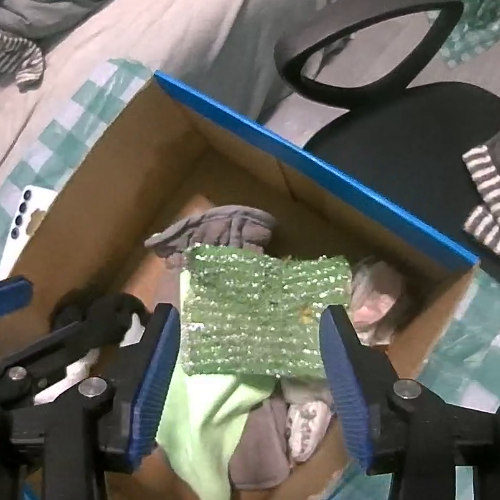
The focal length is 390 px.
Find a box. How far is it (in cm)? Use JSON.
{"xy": [175, 154], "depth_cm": 30.3}
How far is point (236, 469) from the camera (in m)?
0.23
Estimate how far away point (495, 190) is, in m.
0.45
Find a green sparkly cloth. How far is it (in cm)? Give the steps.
Position in the image: (251, 309)
Endpoints: (260, 374), (268, 255)
Size in the image = √((268 − 260)² + (374 − 255)²) = 119 px
Physical size ≈ 7.1 cm
Depth = focal length × physical size ÷ size in the image = 390 × 7.1 ÷ 119 = 23.3 cm
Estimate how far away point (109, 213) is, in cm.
27.9
